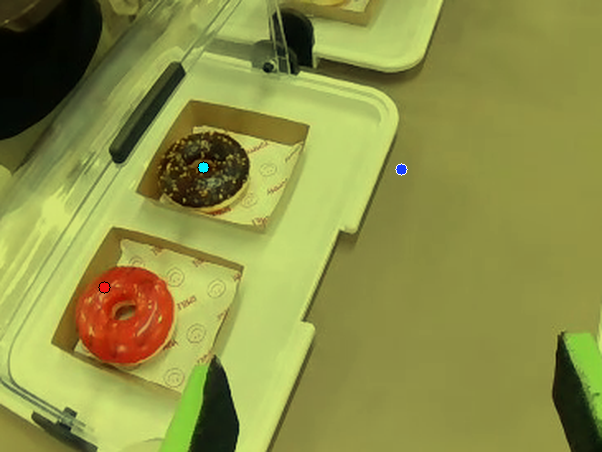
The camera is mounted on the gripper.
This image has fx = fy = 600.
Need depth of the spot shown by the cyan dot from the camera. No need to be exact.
601 mm

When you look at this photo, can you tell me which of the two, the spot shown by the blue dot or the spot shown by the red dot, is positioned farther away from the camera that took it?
the spot shown by the blue dot

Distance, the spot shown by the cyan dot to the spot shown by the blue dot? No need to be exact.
205 mm

